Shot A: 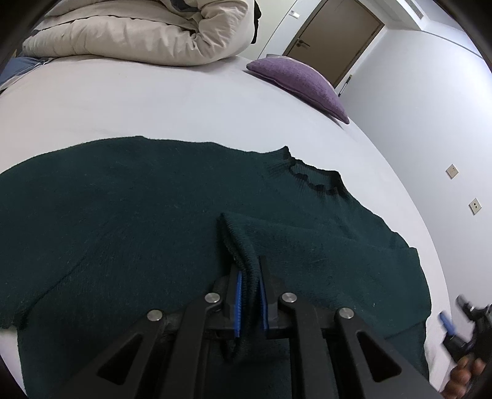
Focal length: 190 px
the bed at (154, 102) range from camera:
19.6 cm
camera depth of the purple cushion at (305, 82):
52.6 cm
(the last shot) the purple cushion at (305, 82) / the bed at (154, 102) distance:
55.6 cm
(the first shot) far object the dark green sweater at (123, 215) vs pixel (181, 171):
pixel (181, 171)
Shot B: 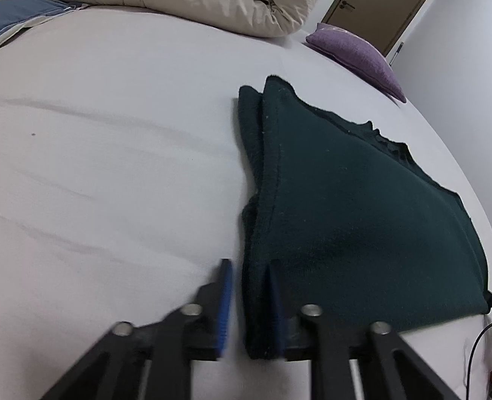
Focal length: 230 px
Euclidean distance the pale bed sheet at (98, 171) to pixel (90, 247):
5.2 cm
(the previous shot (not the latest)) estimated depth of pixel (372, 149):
68.6 cm
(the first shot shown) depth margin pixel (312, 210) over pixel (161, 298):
9.7 cm
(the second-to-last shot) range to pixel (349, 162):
36.8 cm
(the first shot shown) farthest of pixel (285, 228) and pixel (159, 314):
pixel (285, 228)
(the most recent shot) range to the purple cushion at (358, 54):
61.6 cm
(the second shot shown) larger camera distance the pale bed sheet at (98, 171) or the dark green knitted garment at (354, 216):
the dark green knitted garment
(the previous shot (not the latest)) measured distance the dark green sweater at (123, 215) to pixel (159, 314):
6.6 cm
